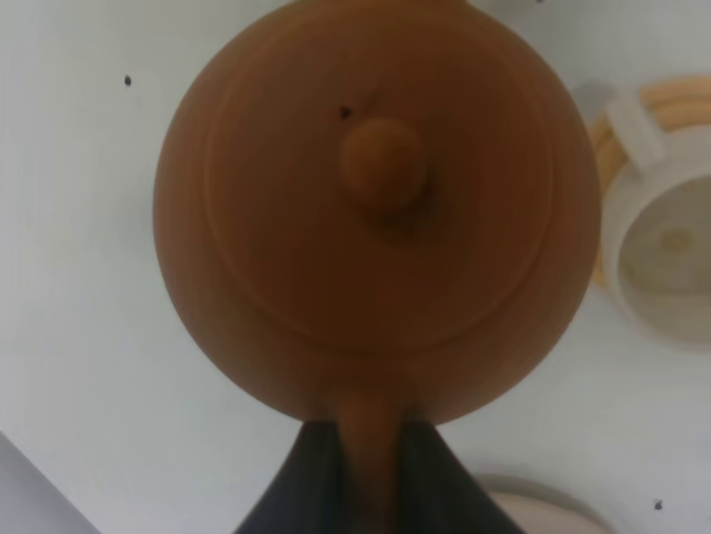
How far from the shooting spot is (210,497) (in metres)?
0.30

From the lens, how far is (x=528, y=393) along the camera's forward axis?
0.24 metres

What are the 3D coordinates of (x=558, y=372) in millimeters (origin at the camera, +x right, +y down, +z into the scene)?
(71, 37, 235)

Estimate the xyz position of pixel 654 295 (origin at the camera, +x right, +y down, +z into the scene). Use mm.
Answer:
(89, 9, 202)

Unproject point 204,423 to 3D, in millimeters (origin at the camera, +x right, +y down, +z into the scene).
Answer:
(-63, 67, 286)

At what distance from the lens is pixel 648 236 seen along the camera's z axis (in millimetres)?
200

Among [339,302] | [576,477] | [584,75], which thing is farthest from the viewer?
[576,477]

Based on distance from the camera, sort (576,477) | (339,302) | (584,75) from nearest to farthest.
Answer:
(339,302), (584,75), (576,477)

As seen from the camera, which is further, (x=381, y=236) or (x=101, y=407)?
(x=101, y=407)

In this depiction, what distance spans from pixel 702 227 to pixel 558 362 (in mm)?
65

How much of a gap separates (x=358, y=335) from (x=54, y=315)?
199mm

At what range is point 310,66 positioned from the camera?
126 millimetres

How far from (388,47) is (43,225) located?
0.18 meters

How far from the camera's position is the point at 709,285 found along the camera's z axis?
20.2 cm

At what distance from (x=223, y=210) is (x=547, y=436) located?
176 mm

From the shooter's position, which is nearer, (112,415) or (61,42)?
(61,42)

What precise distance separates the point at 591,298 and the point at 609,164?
49 millimetres

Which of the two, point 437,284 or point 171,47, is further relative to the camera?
point 171,47

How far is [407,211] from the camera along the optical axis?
12.7 centimetres

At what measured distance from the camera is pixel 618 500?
0.845ft

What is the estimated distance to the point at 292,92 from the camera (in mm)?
126

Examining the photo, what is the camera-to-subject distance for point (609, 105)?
0.17 meters

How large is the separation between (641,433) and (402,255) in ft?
0.52
